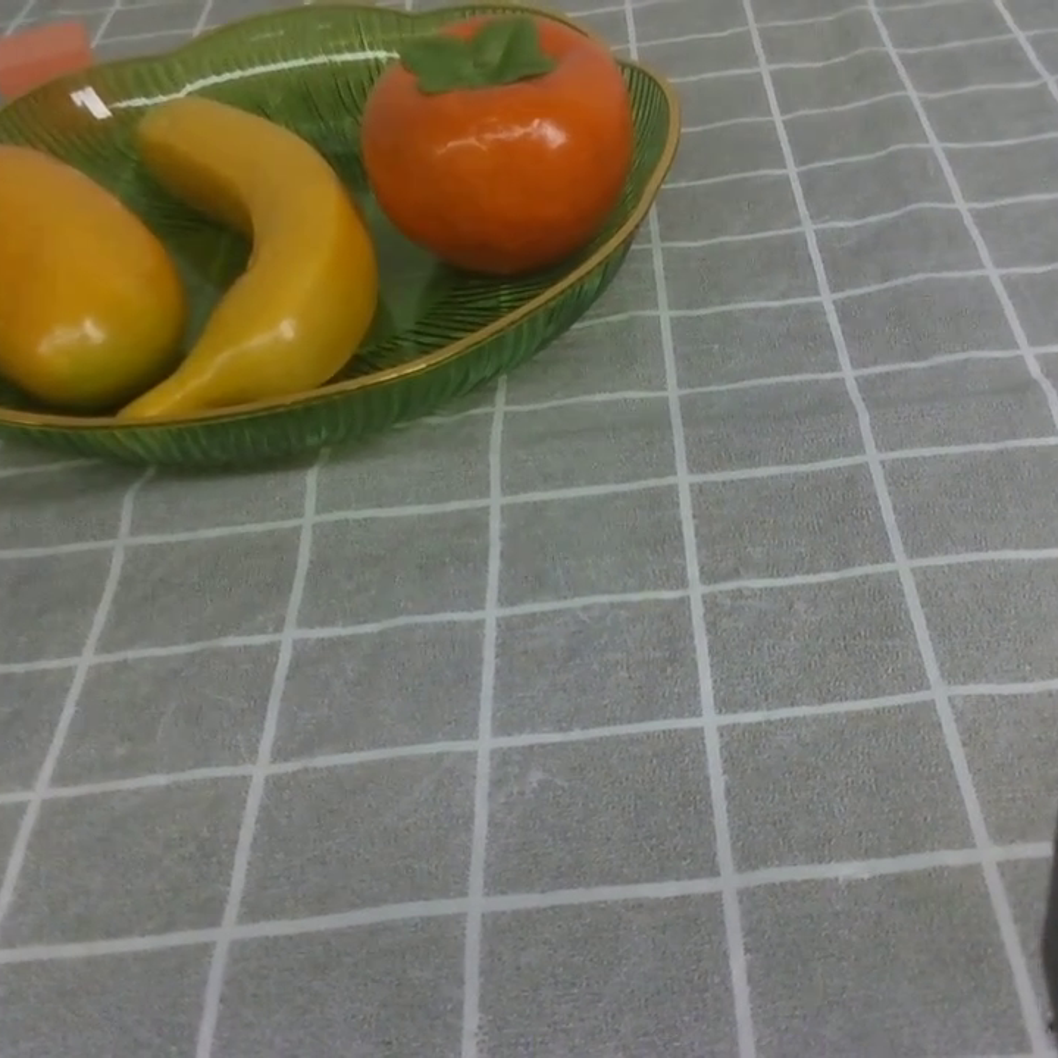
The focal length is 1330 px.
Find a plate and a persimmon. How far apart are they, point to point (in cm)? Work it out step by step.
Plate: at (288, 63), depth ≈ 48.3 cm
Persimmon: at (497, 112), depth ≈ 36.2 cm
Gap in the image plane ≈ 10.3 cm
Depth gap = 48.3 − 36.2 = 12.1 cm
Total distance = √(gap in the image plane² + depth gap²) = √(10.3² + 12.1²) = 15.9 cm
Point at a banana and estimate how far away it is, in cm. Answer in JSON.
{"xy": [288, 325], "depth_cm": 34.9}
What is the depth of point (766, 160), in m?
0.45
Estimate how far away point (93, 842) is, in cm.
27.5
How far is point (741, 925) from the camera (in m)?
0.24
